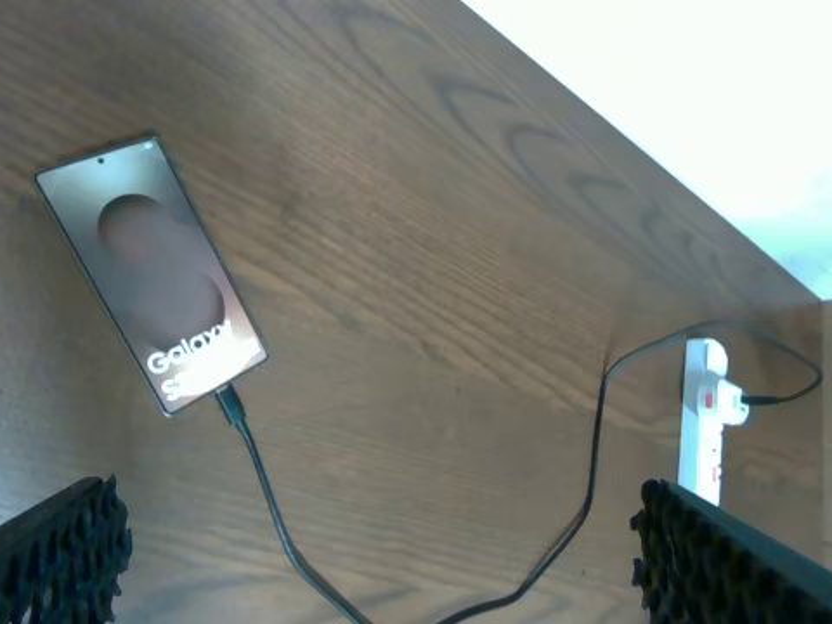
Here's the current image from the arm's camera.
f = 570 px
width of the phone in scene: 75 millimeters
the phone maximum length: 161 millimeters
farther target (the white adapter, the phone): The white adapter
